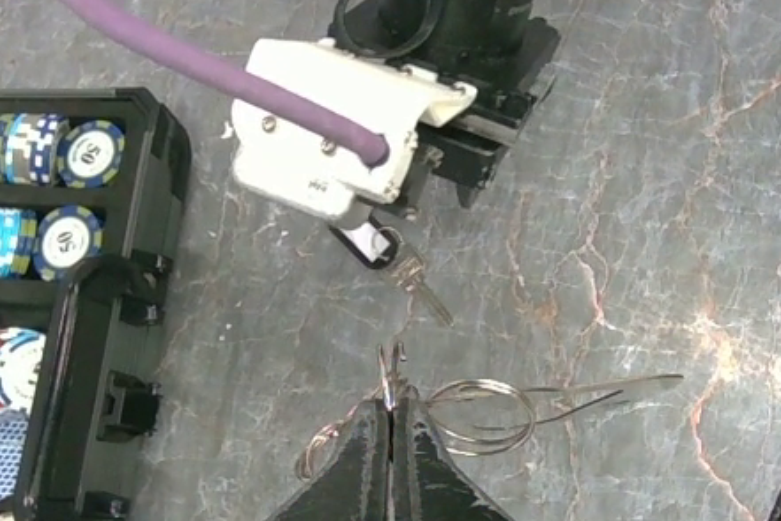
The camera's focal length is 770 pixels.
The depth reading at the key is 41.4 cm.
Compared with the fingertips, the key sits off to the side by 0.7 cm to the right.
